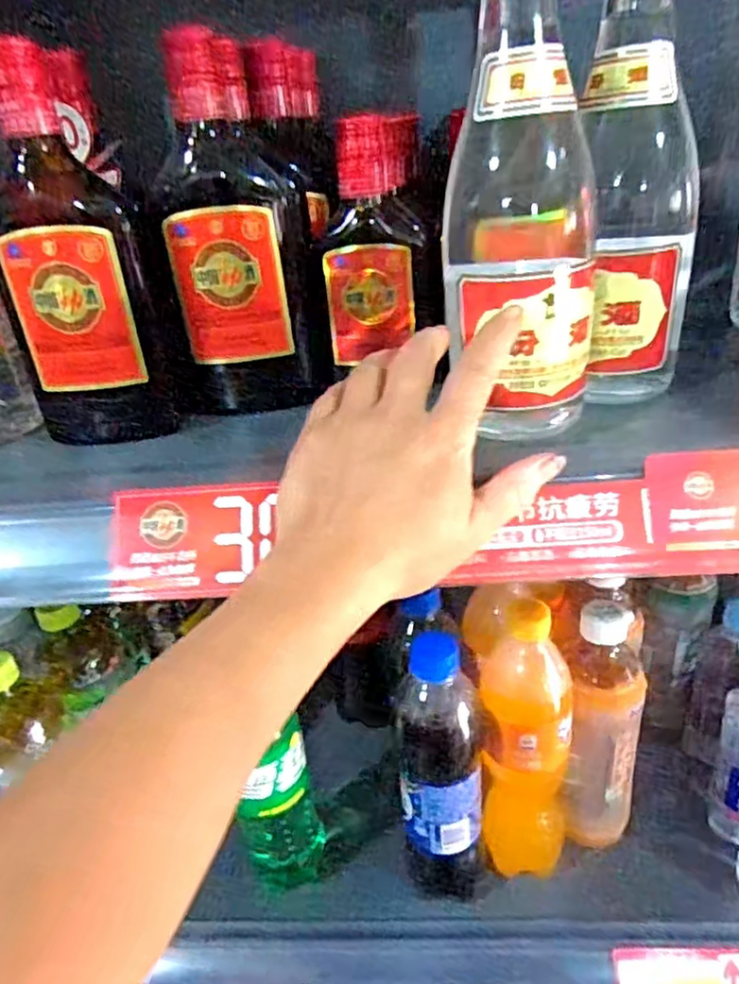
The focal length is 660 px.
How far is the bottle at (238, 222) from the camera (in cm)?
39.8
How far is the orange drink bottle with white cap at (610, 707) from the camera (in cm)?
49.1
